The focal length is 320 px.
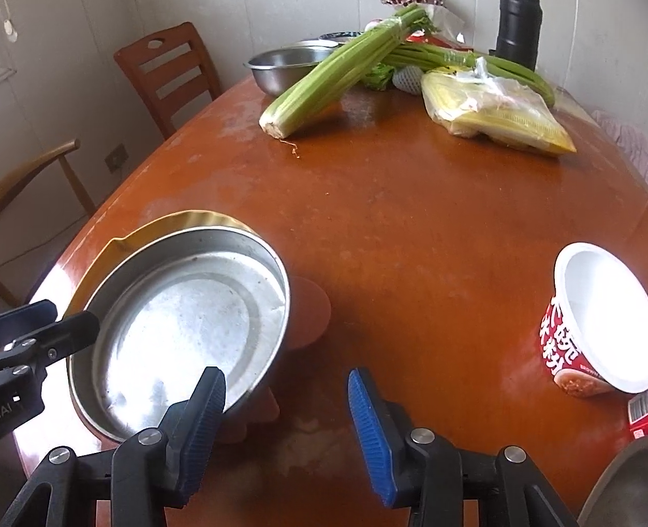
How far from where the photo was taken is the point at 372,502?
0.418 feet

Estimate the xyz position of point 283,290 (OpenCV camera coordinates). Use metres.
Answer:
(-0.020, 0.013, 0.157)

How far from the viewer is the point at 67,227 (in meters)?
0.78

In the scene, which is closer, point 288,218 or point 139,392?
point 139,392

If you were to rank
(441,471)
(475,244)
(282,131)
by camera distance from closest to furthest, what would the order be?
(441,471) → (475,244) → (282,131)

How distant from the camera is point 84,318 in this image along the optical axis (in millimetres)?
128

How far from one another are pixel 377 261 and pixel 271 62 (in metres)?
0.44

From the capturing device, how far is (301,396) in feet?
0.55

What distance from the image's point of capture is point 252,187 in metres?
0.30

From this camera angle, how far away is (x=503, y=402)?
158 mm

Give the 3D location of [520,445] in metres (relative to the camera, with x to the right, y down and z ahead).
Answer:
(0.120, 0.102, 0.139)

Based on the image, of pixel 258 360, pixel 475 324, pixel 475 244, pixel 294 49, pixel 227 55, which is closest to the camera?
pixel 258 360

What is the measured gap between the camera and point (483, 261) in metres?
0.23

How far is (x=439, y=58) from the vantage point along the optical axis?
1.407ft

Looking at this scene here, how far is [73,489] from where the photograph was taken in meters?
0.04

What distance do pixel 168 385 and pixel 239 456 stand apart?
2.15 inches

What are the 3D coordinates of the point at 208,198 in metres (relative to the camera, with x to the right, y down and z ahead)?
(-0.110, -0.065, 0.293)

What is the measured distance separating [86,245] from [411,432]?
0.33m

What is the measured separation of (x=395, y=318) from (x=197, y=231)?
13.6 centimetres

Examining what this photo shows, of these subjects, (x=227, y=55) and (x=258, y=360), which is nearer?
(x=258, y=360)

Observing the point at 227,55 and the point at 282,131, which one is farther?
the point at 227,55

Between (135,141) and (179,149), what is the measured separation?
3.142 ft

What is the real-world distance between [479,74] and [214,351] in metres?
0.47
